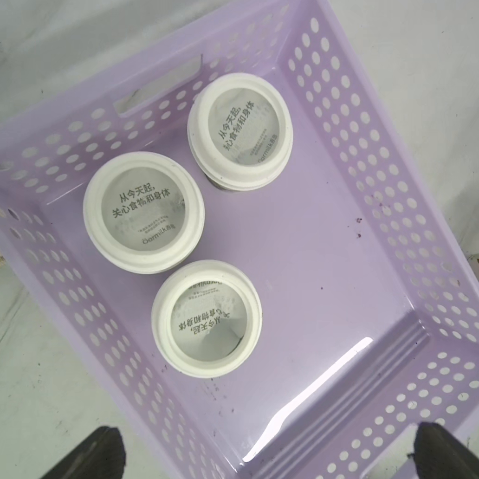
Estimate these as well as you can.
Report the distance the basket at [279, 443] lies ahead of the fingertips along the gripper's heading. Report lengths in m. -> 0.122 metres or so.
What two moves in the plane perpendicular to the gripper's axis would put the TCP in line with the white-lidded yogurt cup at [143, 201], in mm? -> Go 69 millimetres left and 32 millimetres up.
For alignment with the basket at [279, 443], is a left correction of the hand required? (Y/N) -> N.
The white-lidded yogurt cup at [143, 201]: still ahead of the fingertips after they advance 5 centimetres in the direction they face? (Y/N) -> Y.
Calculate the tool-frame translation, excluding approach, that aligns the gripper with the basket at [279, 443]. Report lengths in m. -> You'd move 0.020 metres right and 0.182 metres down.
